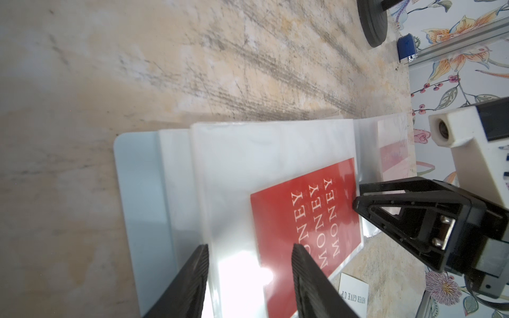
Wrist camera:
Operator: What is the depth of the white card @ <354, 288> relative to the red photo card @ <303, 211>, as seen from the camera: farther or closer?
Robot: farther
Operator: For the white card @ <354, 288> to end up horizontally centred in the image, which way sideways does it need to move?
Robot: left
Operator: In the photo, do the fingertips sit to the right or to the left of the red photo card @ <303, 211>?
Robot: left
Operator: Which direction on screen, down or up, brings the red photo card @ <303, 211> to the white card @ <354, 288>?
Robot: down
